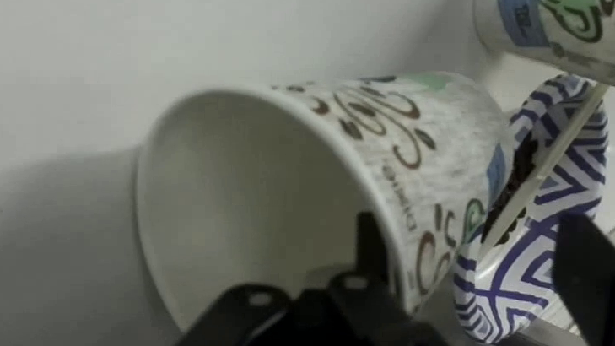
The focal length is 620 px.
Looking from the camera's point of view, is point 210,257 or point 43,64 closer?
point 43,64

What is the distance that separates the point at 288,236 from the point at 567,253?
0.273 feet

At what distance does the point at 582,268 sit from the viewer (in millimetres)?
143

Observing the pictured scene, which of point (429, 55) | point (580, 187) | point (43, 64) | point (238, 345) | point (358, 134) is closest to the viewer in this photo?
point (238, 345)

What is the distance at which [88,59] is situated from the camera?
16.6 centimetres

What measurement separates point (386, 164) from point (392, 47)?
0.417ft

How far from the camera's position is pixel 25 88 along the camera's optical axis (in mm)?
157

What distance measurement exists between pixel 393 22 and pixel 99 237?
0.139 metres

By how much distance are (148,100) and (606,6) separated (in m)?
0.178

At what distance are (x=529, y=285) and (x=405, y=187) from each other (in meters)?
0.263

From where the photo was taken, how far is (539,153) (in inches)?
13.49

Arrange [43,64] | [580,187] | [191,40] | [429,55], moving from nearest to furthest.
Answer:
1. [43,64]
2. [191,40]
3. [429,55]
4. [580,187]

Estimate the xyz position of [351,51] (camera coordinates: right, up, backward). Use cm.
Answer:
(1.7, 4.6, -23.5)

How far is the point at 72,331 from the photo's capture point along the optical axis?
0.607 ft

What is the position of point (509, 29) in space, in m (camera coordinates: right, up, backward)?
(0.092, 0.066, -0.278)

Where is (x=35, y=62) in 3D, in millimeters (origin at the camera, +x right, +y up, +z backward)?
(-66, 27, -158)

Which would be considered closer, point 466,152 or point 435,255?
point 435,255

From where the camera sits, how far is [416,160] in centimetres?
14.6

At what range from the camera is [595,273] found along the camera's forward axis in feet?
0.444

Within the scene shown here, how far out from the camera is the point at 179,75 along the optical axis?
0.186 metres

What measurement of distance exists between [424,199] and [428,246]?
11 millimetres

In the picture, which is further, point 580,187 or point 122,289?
point 580,187

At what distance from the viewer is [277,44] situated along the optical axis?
209 mm
